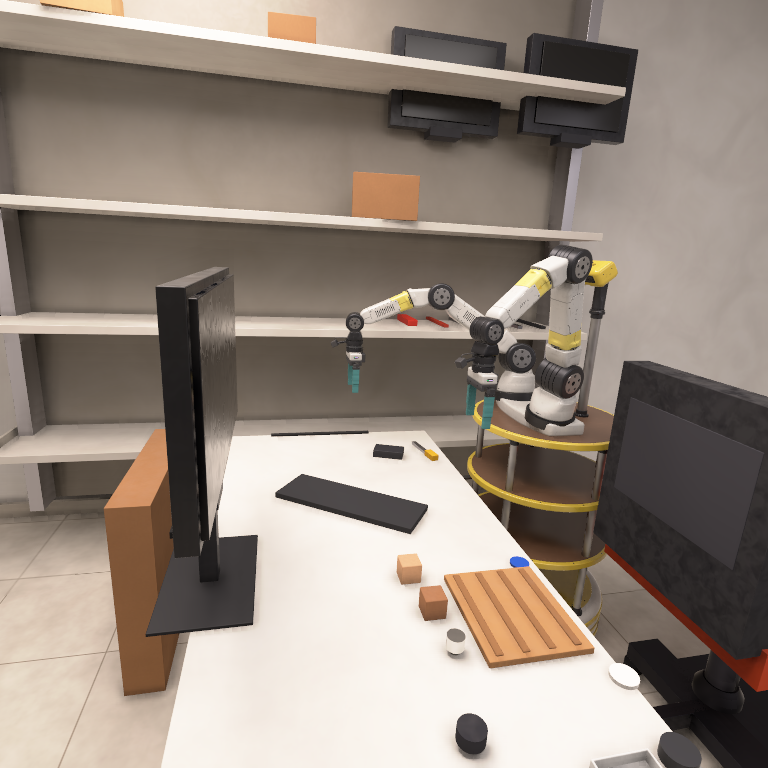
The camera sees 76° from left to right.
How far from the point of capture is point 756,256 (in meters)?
3.26

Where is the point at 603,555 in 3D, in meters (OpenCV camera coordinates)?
(0.808, 0.632, 1.808)

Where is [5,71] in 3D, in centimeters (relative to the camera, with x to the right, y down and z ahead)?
(-154.4, -127.5, 200.3)

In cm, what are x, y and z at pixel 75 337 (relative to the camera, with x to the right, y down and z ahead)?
(-145.6, -21.9, 231.6)

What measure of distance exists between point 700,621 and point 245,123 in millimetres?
2497

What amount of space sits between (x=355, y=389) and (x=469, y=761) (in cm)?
134.4

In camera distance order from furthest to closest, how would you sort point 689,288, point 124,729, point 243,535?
point 689,288 → point 124,729 → point 243,535

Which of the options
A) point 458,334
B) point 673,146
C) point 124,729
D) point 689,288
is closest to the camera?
point 124,729

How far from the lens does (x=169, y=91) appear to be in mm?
2140

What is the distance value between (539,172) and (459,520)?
199.4 centimetres

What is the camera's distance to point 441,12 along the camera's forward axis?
228.4 cm

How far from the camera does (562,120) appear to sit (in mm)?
2290

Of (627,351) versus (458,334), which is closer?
(458,334)

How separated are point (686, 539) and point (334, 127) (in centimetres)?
217.5

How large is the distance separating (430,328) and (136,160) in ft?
4.99

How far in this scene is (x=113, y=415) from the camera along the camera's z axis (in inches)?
96.28

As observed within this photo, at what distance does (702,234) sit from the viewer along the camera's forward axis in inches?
123.21

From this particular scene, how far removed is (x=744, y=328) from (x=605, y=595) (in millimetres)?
2297

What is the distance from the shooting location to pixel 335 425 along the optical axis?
8.486 ft

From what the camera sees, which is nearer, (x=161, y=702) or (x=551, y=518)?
(x=161, y=702)

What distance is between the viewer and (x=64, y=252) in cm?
221.5

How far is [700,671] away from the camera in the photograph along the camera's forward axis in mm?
1635

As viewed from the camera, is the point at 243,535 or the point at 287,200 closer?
the point at 243,535
